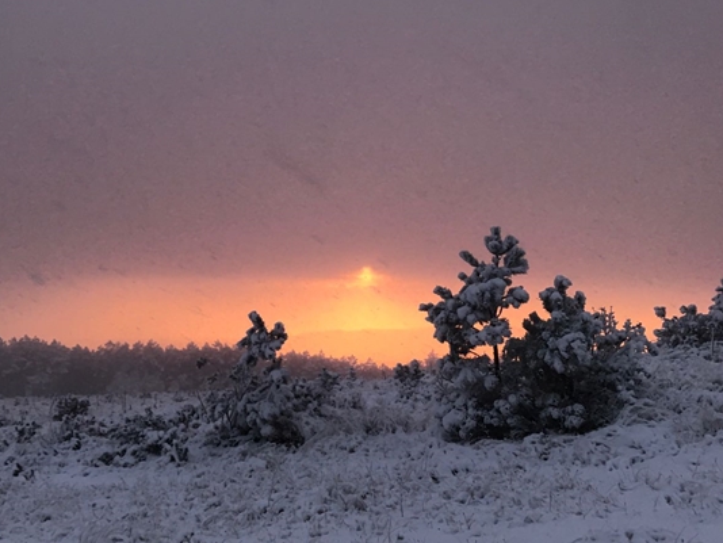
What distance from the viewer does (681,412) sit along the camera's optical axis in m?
16.5

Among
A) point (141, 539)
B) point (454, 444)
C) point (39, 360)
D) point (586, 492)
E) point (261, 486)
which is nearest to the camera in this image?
point (141, 539)

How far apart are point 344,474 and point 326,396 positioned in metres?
6.76

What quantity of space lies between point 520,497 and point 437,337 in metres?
7.55

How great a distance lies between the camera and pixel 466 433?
17129mm

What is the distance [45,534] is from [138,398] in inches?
911

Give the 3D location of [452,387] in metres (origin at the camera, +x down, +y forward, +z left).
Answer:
(3.53, 18.78, -2.73)

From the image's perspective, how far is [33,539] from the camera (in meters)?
10.1

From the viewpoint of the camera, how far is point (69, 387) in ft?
213

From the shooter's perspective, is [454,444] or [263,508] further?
[454,444]

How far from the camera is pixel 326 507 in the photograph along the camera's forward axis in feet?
38.1

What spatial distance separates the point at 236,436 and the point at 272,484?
18.7ft

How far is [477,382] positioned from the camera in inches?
706

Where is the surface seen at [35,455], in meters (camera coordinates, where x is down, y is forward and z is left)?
(5.71, 18.27, 10.07)

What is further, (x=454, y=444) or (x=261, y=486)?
(x=454, y=444)

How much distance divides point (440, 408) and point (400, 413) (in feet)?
8.34

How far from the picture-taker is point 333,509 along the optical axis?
11419mm

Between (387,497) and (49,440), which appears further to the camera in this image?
(49,440)

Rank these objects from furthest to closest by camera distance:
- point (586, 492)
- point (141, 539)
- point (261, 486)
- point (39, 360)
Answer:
point (39, 360), point (261, 486), point (586, 492), point (141, 539)

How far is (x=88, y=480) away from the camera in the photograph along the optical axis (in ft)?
52.5

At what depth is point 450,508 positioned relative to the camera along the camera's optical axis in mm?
11108

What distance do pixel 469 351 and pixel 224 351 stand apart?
55.7 meters

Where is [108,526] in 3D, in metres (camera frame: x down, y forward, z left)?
(4.44, 10.35, 4.39)
